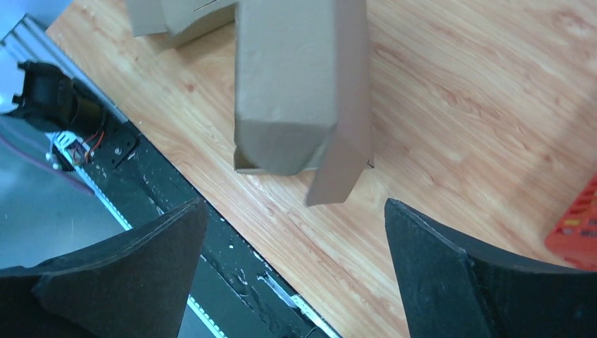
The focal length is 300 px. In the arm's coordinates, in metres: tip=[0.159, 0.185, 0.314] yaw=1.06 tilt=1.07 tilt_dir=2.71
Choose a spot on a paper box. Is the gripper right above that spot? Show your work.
Paper box: pixel (303, 96)
Spot straight below the gripper: (327, 216)
Offset right in the picture ≈ 0.008 m, ignoring height (the point only appears left of the landing spot because of the viewpoint)
Offset up in the picture ≈ 0.064 m
Picture right, in the arm's axes = (cos(yaw), sin(yaw)) = (cos(1.06), sin(1.06)) = (0.489, 0.872)
Picture up, in the arm's axes = (-sin(yaw), cos(yaw)) = (-0.872, 0.489)
Move = offset right · picture right + offset up · picture up = 0.008 · (0.489, 0.872) + 0.064 · (-0.872, 0.489) = (-0.052, 0.038) m
New position = tip + move = (0.159, 0.185) + (-0.052, 0.038) = (0.107, 0.223) m
Length of the move = √((-0.052)² + 0.038²) = 0.064 m
Lined up (within 0.02 m)? 0.064 ≥ 0.02, so no
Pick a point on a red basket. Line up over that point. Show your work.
Red basket: pixel (571, 241)
Spot straight below the gripper: (327, 216)
Offset right in the picture ≈ 0.269 m
Offset up in the picture ≈ -0.032 m
Picture right, in the arm's axes = (cos(yaw), sin(yaw)) = (cos(1.06), sin(1.06)) = (0.489, 0.872)
Picture up, in the arm's axes = (-sin(yaw), cos(yaw)) = (-0.872, 0.489)
Move = offset right · picture right + offset up · picture up = 0.269 · (0.489, 0.872) + (-0.032) · (-0.872, 0.489) = (0.159, 0.219) m
New position = tip + move = (0.159, 0.185) + (0.159, 0.219) = (0.318, 0.404) m
Length of the move = √(0.159² + 0.219²) = 0.271 m
Lined up before the move (within 0.02 m)? 0.271 ≥ 0.02, so no
